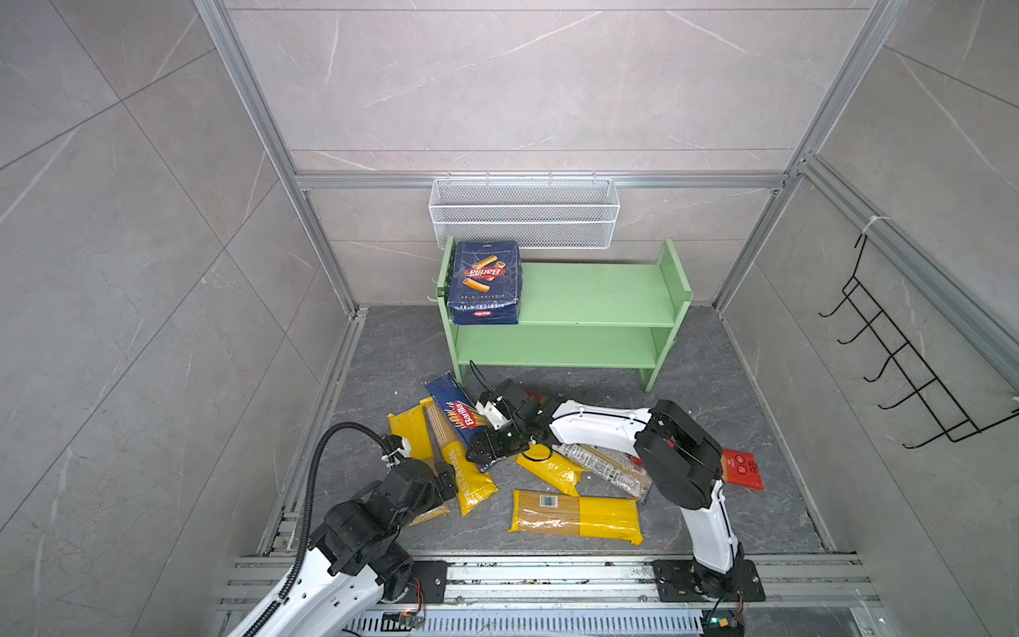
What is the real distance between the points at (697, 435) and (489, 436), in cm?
40.8
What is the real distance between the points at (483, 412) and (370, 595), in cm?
37.9
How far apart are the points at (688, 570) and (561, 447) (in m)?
0.339
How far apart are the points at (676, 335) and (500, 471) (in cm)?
49.9
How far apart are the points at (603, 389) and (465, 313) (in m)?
0.467
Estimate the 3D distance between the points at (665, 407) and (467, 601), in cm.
54.0
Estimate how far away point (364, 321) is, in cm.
119.9
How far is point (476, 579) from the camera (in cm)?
76.6
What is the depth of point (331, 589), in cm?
49.5
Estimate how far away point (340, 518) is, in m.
0.525
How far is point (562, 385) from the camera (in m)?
1.047
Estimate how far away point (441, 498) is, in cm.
67.6
